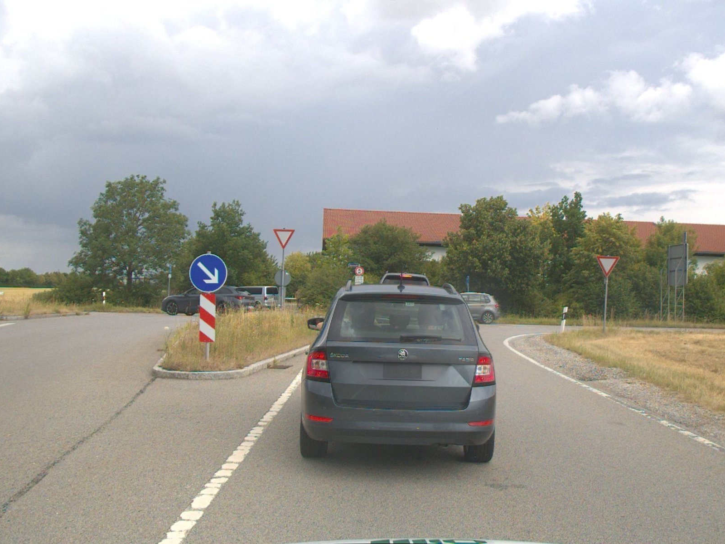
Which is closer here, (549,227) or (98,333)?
(98,333)

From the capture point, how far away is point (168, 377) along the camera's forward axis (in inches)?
432

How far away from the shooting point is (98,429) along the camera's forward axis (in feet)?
23.8

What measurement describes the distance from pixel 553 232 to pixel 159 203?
98.4ft

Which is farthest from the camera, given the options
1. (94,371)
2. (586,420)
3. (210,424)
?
(94,371)

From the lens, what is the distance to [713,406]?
32.2 feet

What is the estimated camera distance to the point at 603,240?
51391 mm

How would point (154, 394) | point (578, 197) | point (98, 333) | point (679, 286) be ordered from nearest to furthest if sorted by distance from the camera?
point (154, 394), point (98, 333), point (679, 286), point (578, 197)

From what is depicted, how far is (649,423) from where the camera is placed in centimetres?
838

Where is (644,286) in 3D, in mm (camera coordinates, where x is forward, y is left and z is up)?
(50561, -19732, -953)

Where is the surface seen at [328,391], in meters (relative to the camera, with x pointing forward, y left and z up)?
(5.54, 0.26, -0.85)

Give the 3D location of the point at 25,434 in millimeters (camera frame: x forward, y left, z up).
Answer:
(7075, 3194, -1462)

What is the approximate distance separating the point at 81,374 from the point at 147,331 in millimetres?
9865

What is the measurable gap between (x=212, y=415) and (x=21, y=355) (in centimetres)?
759

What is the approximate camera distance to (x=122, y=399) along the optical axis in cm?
916

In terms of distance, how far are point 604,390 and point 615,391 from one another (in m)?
0.45

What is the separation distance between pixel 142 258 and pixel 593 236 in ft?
100

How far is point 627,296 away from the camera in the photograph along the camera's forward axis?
5008 cm

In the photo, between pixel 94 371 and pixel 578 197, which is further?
pixel 578 197

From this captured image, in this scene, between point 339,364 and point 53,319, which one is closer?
point 339,364

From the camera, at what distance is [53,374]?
36.9ft

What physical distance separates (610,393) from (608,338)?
13.5m

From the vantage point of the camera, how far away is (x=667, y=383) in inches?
479
